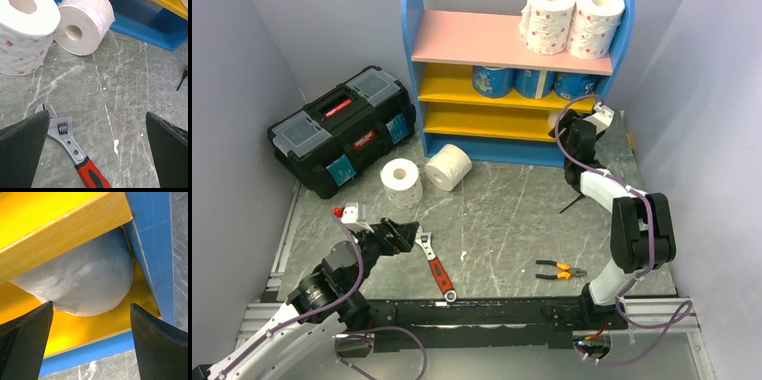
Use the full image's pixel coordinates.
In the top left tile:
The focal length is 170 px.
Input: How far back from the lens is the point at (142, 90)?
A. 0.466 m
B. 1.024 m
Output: A.
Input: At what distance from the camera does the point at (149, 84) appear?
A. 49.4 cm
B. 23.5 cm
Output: A.
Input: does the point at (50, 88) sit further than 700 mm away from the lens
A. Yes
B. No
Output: B.
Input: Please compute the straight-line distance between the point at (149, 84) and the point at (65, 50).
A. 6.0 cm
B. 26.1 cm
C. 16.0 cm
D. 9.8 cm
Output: B.
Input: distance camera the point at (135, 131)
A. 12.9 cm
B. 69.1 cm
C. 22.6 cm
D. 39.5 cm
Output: D.
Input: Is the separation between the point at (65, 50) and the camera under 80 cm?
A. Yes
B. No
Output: A.
